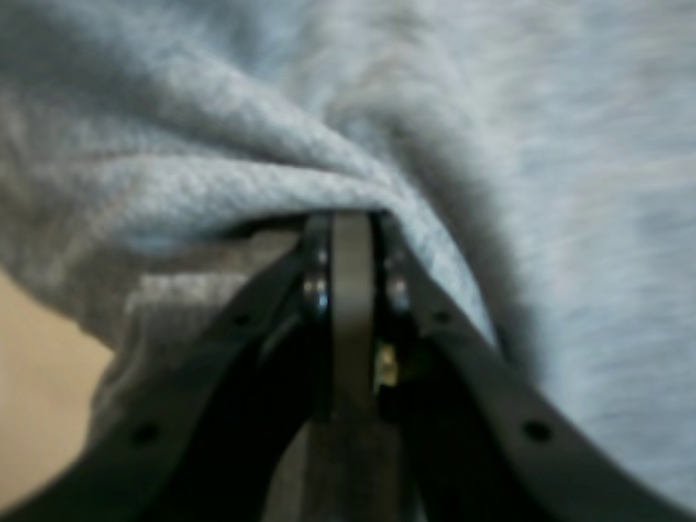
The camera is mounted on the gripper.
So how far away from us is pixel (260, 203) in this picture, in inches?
Its depth is about 4.4 in.
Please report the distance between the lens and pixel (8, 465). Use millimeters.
122 mm or so.
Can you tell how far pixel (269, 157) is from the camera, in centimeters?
Approximately 12.0 cm.
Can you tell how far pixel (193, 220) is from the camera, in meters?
Its depth is about 0.113 m.
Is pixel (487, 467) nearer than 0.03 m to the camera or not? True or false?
False.
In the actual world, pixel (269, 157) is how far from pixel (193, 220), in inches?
Roughly 0.9 in in a straight line.
